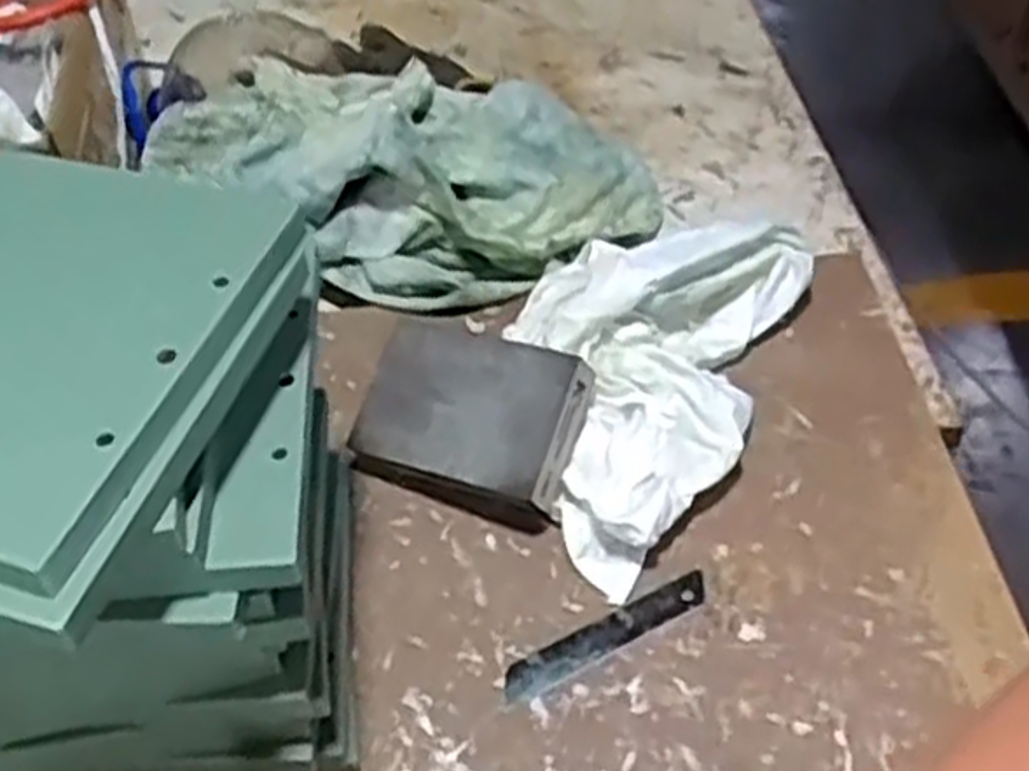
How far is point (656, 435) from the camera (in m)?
0.540
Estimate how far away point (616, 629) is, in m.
0.493
